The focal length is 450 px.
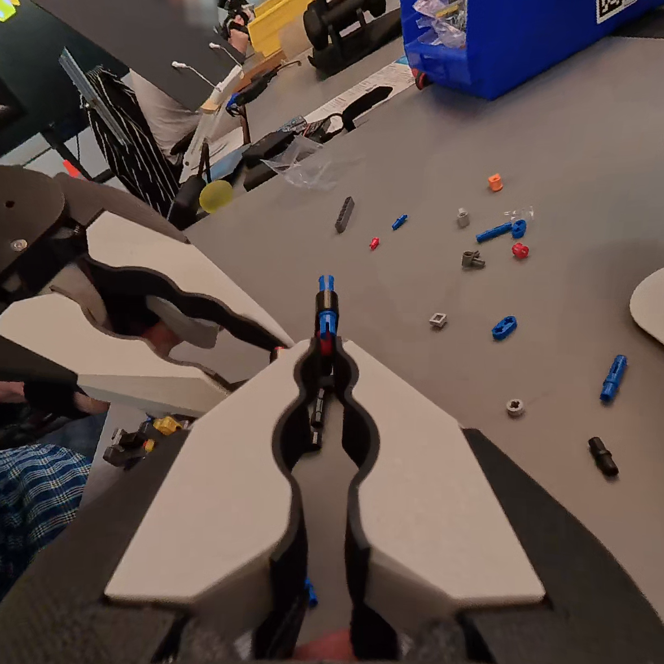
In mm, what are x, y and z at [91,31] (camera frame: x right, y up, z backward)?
(-405, 497, -835)

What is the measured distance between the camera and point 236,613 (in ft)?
0.21

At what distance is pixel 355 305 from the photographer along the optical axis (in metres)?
0.34

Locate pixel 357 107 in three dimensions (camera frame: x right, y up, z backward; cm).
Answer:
(4.1, 34.7, -77.3)

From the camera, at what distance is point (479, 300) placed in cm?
28.3

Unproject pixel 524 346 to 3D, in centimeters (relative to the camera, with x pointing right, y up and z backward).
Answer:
(10.1, -1.0, -24.0)

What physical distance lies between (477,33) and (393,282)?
0.29 meters

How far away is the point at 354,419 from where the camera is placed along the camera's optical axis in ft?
0.33

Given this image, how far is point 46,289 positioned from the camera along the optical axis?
0.643 ft

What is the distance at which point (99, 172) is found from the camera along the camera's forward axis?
3906 mm

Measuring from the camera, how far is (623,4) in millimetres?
488

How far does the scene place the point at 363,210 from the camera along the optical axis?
1.514 ft

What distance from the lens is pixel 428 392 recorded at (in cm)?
24.5

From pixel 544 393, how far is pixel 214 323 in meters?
0.16
